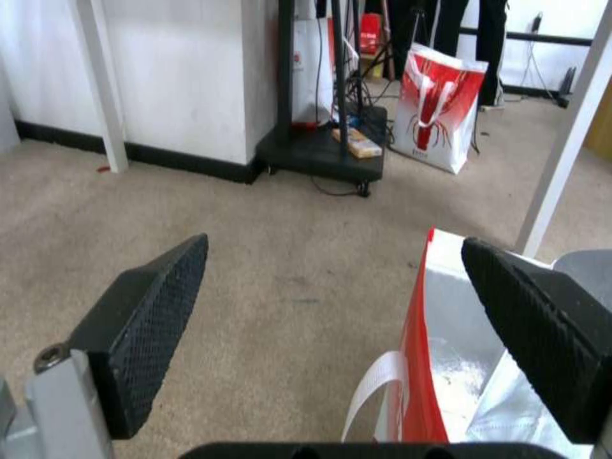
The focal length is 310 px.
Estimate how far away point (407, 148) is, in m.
1.256
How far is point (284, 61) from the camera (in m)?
0.952
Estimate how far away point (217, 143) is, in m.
0.977
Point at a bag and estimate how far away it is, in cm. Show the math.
Pixel: (440, 83)
Edge pixels: (399, 100), (474, 117)
Apparent size = √((474 − 399)² + (117 − 100)²) = 77 px
True size ≈ 27.9 cm
Distance from the camera = focal length × true size ÷ apparent size = 310 × 27.9 ÷ 77 = 112.3 cm
